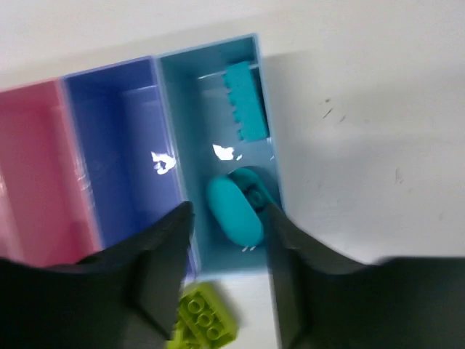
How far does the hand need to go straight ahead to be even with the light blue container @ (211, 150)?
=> approximately 10.8 cm
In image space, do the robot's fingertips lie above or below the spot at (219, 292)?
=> above
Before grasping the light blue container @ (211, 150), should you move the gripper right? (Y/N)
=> N
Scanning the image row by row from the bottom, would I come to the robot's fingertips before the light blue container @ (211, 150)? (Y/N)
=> Y
